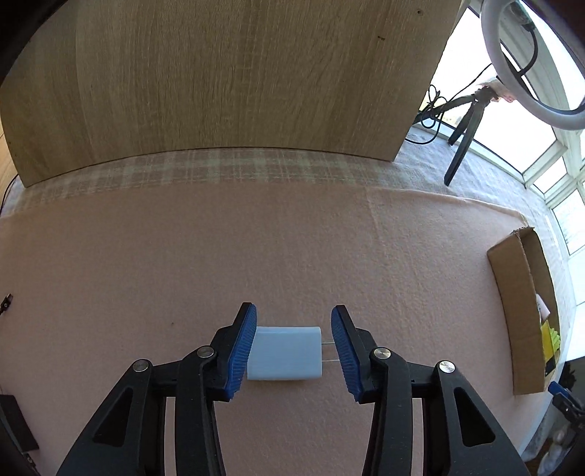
The charger at pixel (284,354) sits 12.3 cm from the camera.
Between the pink cloth at pixel (293,256) and pixel (344,350), the one lying at greater depth is the pink cloth at pixel (293,256).
From where the picture was taken, the wooden board at pixel (234,81) is about 14.6 cm away.
The difference in camera distance, pixel (282,126) minus pixel (158,215), is 3.1 cm.
